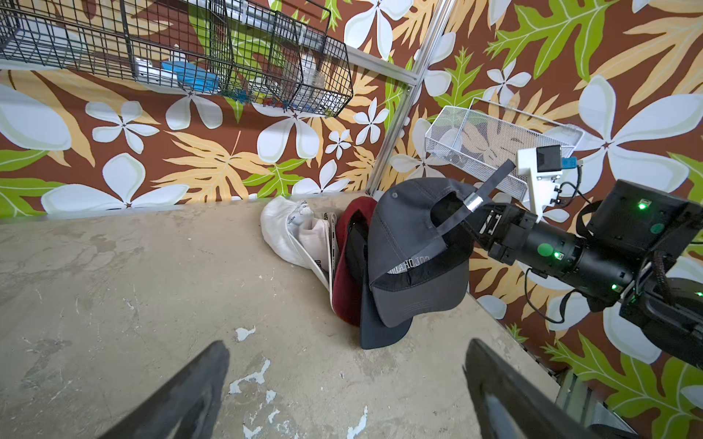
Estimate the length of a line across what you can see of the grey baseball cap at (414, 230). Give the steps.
Physical size ≈ 17.2 cm
Edge pixels: (373, 215), (471, 252)
Apparent size = sqrt((471 - 373)^2 + (252 - 215)^2) = 105 px
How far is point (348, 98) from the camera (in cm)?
48.8
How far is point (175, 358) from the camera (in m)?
0.339
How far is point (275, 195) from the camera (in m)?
0.745
